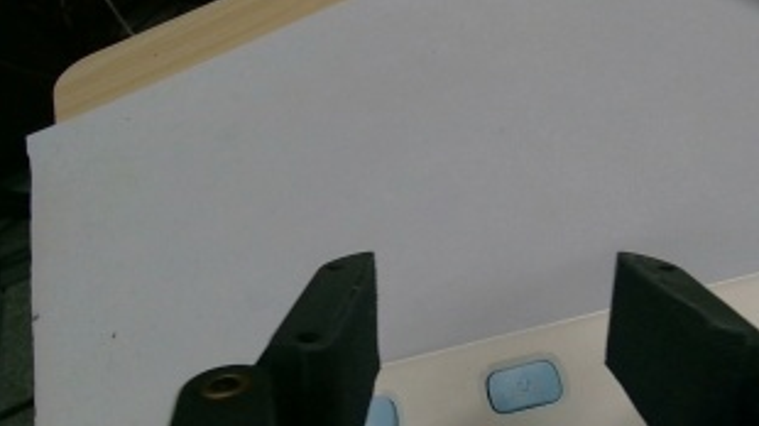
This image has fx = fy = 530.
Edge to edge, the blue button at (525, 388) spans 0.4 inches.
